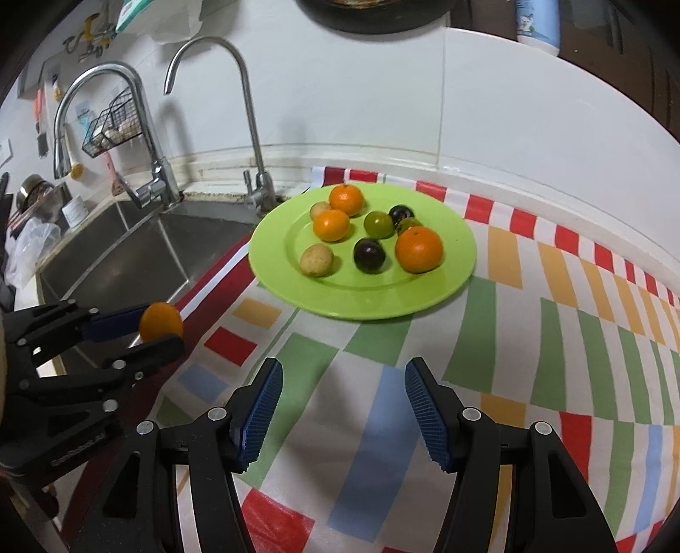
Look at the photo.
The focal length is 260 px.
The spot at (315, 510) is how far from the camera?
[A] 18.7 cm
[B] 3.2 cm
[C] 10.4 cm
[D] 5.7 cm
C

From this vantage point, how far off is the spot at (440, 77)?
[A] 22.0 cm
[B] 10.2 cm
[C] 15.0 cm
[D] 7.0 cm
A

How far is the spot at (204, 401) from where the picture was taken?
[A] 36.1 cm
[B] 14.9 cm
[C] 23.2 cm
B

